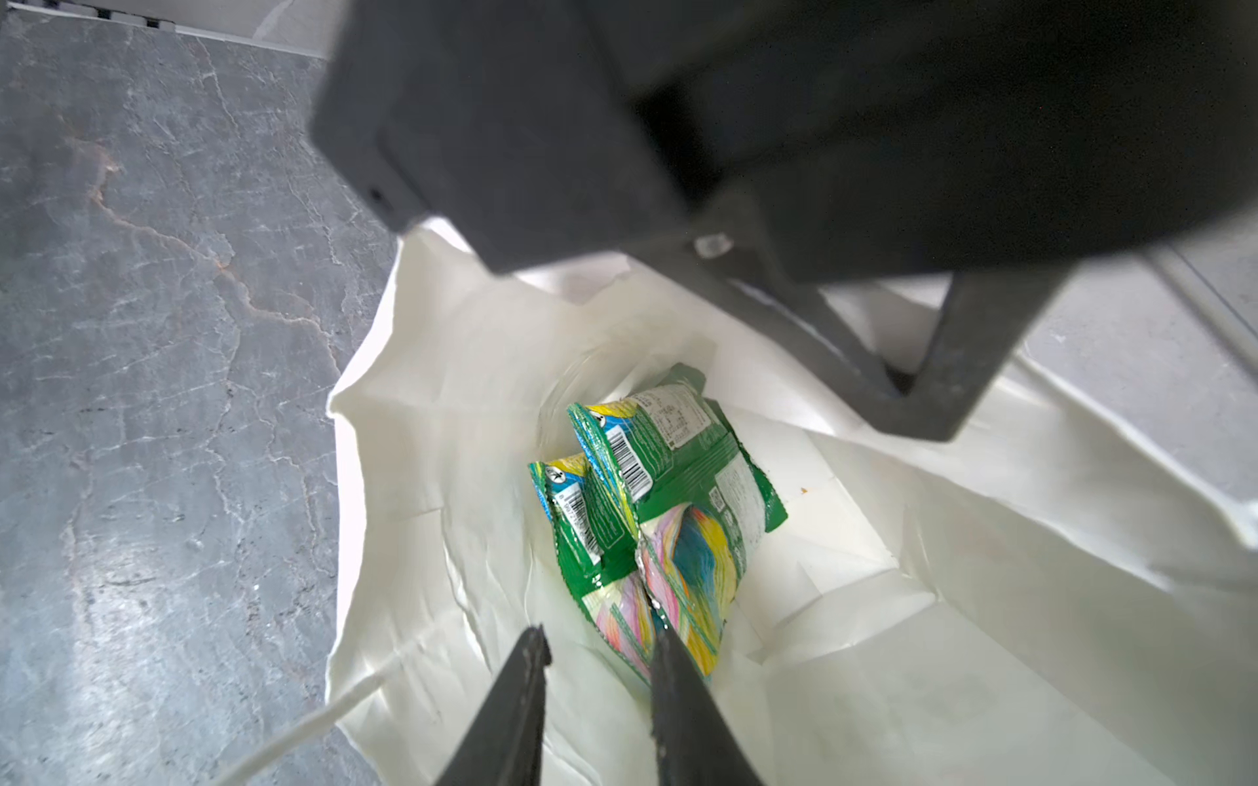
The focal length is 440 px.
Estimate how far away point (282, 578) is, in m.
0.229
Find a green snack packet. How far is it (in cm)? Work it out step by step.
Pixel: (600, 574)
Endpoints: (564, 580), (634, 558)
Size in the image = sqrt((634 - 564)^2 + (580 - 558)^2) = 73 px
True size: about 3.4 cm
Distance from the camera = focal length * true size / size in the image = 440 * 3.4 / 73 = 20.5 cm
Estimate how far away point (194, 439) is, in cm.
24.2
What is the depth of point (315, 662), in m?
0.220
